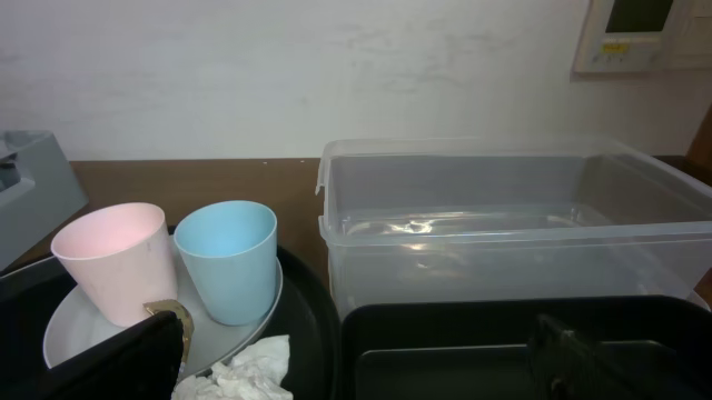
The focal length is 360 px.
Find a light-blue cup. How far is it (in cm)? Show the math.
Position in the image: (226, 233)
Edge pixels: (225, 202), (225, 323)
Apparent size = 323 − 202 = 121 px
Actual size ≈ 10.2 cm
Depth = focal length × actual size ÷ apparent size = 360 × 10.2 ÷ 121 = 30.3 cm
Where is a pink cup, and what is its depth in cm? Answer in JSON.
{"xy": [137, 257], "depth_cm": 26.7}
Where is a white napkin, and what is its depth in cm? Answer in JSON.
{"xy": [246, 379], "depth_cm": 23.1}
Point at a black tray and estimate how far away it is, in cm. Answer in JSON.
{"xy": [428, 351], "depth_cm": 28.6}
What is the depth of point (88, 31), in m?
0.536
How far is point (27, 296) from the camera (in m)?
0.347
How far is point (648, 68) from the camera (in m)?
0.557
